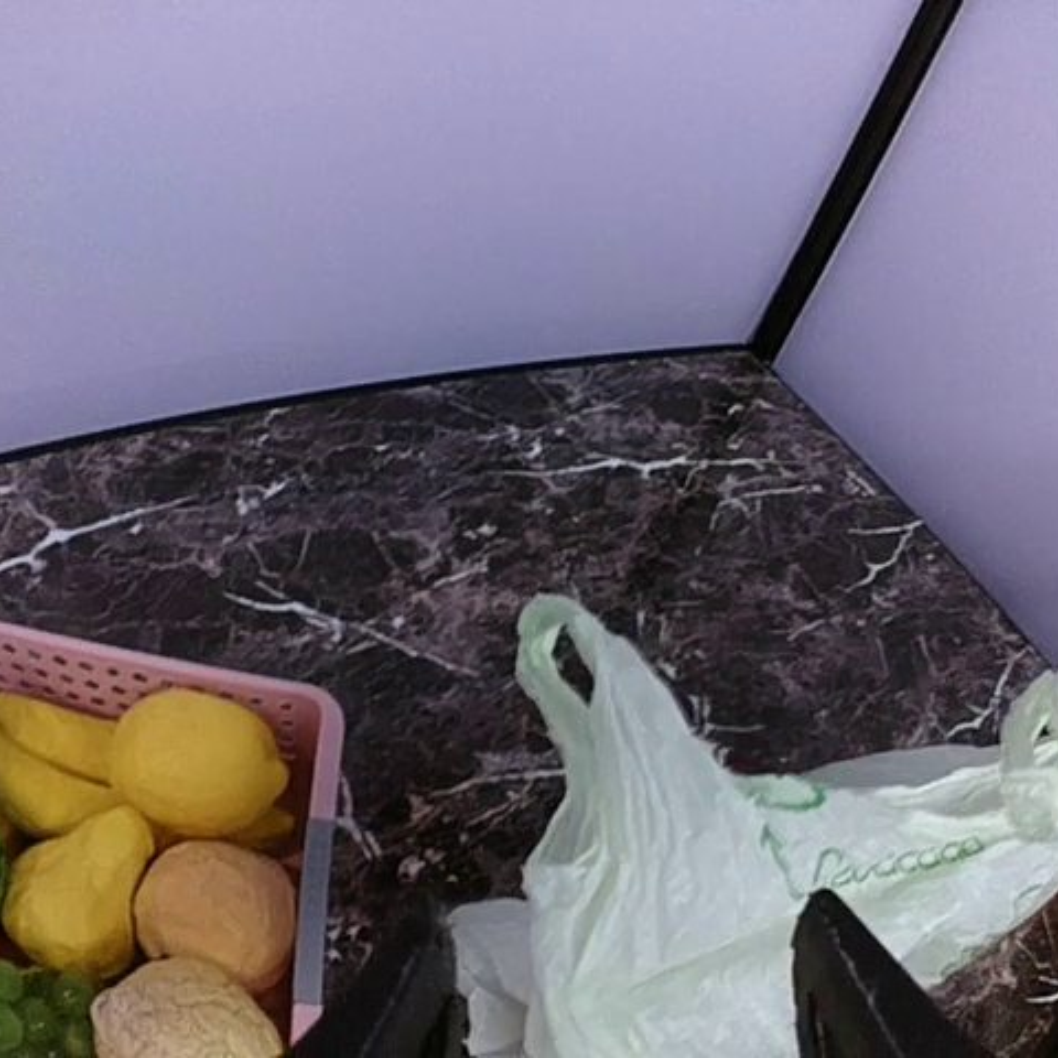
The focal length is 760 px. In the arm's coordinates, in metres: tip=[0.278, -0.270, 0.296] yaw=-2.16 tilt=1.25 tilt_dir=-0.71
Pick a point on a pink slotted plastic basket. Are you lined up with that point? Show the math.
Pink slotted plastic basket: at (87, 677)
Where the gripper would land if lowered straight down: below the image
Offset right in the image ≈ -0.195 m
Offset up in the image ≈ 0.142 m
Image right, in the arm's axes = (cos(yaw), sin(yaw)) = (cos(-2.16), sin(-2.16)) = (-0.556, -0.831)
Image up, in the arm's axes = (-sin(yaw), cos(yaw)) = (0.831, -0.556)
Move = offset right × image right + offset up × image up = -0.195 × (-0.556, -0.831) + 0.142 × (0.831, -0.556) = (0.226, 0.083) m
Target = tip + move = (0.278, -0.270) + (0.226, 0.083) = (0.504, -0.187) m
Length of the move = √(0.226² + 0.083²) = 0.241 m
Lined up (within 0.02 m)? 0.241 ≥ 0.02, so no
